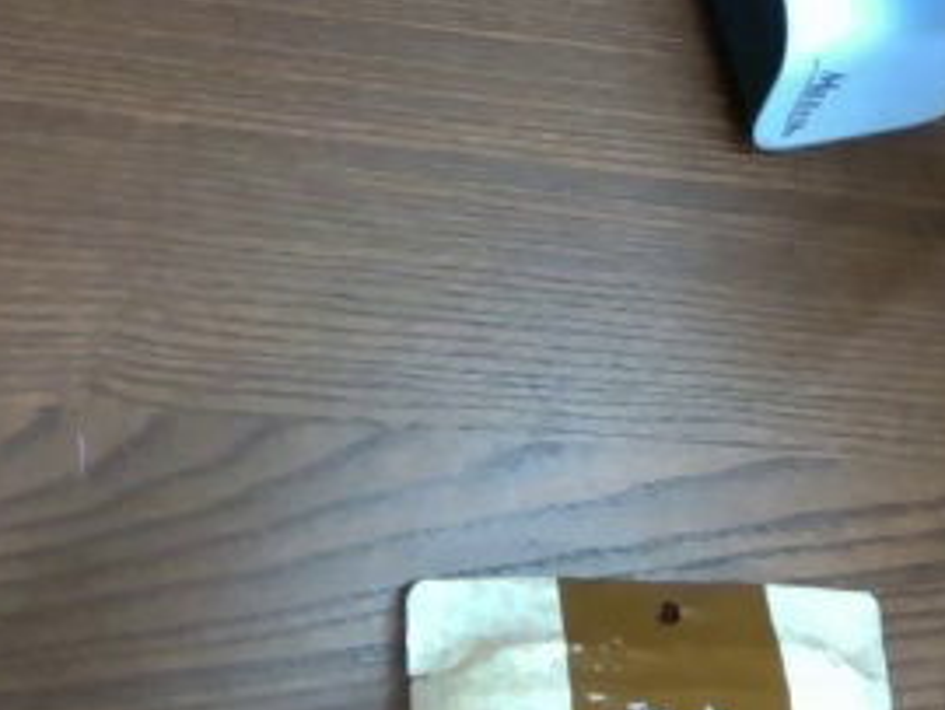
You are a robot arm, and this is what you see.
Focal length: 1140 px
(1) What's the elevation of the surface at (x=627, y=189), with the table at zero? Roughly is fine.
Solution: The surface at (x=627, y=189) is 0cm above the table.
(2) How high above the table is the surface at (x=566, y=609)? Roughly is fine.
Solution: Relative to the table, the height of the surface at (x=566, y=609) is 2cm.
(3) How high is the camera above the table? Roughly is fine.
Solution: The camera is 34cm above the table.
